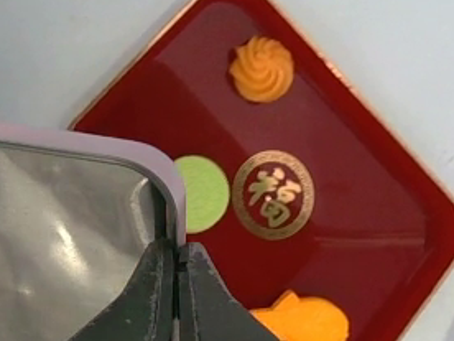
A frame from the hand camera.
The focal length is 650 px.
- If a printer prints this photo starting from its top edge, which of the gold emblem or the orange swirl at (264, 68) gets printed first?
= the orange swirl
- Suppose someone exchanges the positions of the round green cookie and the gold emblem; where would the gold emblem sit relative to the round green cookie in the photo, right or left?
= left
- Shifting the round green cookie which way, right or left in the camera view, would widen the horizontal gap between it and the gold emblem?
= left
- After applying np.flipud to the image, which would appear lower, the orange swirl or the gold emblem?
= the orange swirl
